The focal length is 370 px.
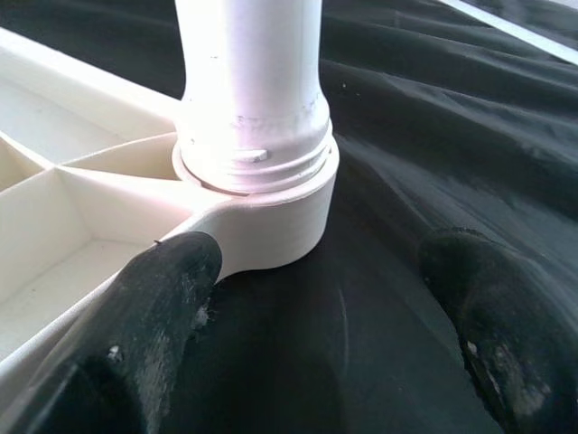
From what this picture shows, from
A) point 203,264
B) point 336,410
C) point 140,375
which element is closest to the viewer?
point 140,375

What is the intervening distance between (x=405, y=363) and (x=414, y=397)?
0.012 m

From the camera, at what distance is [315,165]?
128 mm

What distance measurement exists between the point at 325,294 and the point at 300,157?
66mm

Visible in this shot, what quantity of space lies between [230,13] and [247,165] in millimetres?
44

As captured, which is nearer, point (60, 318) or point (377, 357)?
point (60, 318)

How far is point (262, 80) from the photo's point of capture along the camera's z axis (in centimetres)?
10.4

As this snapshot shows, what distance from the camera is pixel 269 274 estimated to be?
16.3cm

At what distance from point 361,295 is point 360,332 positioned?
18 millimetres

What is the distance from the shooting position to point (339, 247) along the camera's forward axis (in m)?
0.178

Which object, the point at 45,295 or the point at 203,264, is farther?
the point at 45,295

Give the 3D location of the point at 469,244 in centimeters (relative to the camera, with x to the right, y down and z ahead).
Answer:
(4.1, 0.7, 8.2)

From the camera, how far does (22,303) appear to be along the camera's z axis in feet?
0.499

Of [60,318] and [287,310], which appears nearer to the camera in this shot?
[60,318]

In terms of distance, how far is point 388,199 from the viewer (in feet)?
0.668

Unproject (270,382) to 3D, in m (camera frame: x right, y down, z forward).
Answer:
(-0.006, 0.060, 0.130)

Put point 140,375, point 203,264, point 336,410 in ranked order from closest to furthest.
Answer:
point 140,375 < point 203,264 < point 336,410

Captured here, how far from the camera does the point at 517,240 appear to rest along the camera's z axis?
0.196 metres

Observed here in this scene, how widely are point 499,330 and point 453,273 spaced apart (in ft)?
0.059

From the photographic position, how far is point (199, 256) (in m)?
0.084

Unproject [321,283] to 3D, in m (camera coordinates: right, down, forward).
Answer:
(0.015, 0.031, 0.162)

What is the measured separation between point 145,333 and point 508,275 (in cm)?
6.7

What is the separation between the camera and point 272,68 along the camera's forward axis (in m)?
0.102
